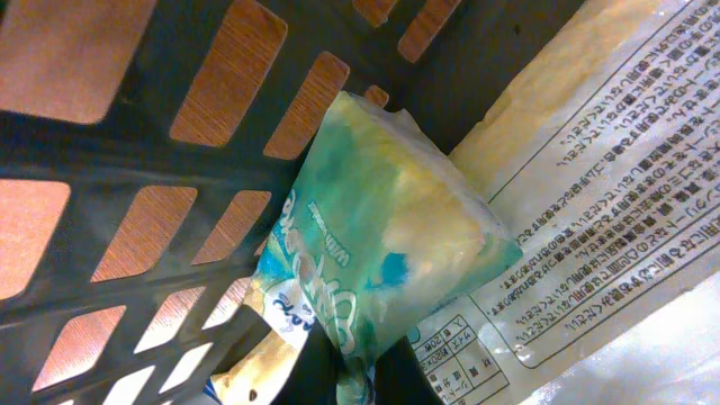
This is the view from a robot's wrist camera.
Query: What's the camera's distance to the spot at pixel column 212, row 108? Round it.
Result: ~0.06 m
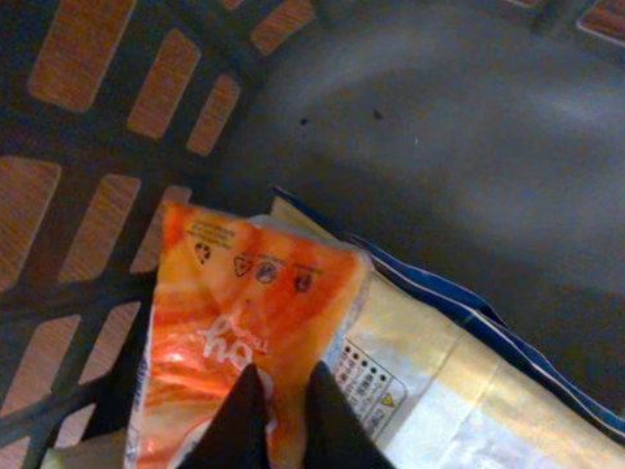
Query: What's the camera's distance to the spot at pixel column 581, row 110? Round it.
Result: ~0.11 m
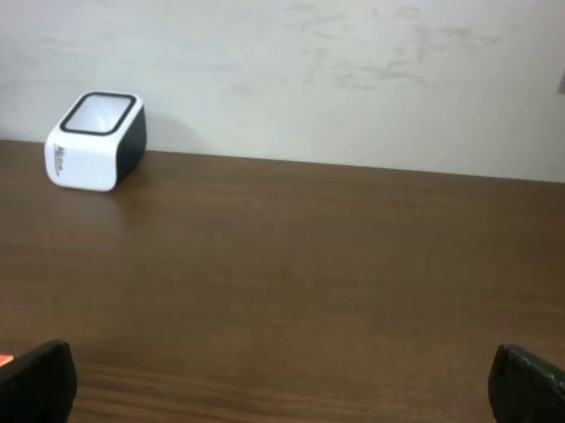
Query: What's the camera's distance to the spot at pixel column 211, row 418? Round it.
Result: ~0.27 m
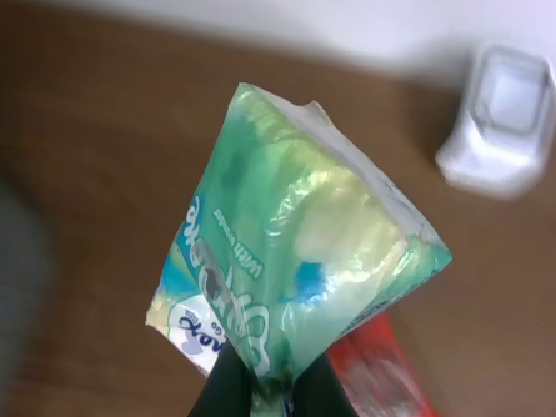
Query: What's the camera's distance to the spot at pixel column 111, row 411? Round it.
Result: ~0.36 m
